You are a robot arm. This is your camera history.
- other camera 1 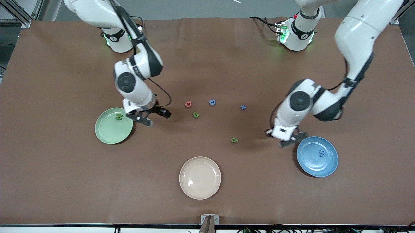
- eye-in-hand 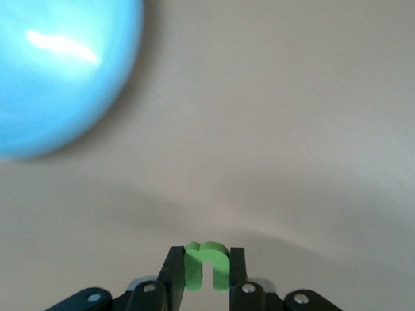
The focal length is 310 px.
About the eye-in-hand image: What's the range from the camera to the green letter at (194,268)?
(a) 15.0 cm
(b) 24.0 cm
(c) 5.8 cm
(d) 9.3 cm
a
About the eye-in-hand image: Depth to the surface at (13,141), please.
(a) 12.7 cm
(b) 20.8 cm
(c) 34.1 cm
b
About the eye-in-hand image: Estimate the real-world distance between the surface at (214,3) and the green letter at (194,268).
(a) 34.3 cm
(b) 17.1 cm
b
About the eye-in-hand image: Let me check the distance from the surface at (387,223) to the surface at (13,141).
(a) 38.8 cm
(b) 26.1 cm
b
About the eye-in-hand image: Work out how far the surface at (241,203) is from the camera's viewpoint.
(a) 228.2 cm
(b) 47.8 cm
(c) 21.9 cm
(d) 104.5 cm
c
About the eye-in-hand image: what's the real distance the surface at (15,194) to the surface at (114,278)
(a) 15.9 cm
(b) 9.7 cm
b
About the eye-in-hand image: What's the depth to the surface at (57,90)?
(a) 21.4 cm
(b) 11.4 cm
a
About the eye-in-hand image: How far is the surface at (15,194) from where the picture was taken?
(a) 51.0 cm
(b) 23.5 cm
b
